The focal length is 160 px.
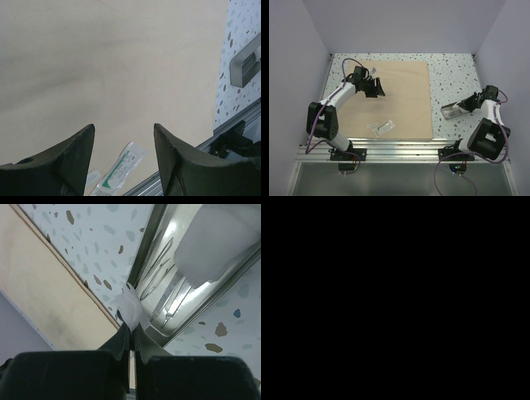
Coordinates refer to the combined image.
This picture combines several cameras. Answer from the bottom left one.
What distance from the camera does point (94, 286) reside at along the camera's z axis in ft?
0.954

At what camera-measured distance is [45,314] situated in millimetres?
564

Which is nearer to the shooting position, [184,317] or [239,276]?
[239,276]

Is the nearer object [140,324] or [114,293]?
[140,324]

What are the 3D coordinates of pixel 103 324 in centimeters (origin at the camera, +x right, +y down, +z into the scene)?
(-6.3, 4.1, 33.7)

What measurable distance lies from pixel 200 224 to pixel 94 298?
226 millimetres

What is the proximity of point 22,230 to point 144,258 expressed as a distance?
0.284m

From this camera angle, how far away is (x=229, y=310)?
0.550ft

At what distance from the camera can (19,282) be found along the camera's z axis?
20.88 inches

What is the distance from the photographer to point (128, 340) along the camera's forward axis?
3.84 inches

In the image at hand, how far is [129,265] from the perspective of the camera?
0.708 feet

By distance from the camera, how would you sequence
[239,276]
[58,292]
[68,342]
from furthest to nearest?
[68,342] → [58,292] → [239,276]

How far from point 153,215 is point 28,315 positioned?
78.6 centimetres

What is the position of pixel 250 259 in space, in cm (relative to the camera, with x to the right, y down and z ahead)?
(9.7, -3.7, 13.2)

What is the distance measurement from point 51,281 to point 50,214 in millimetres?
161

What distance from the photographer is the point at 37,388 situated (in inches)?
1.16

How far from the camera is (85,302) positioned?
0.330 metres
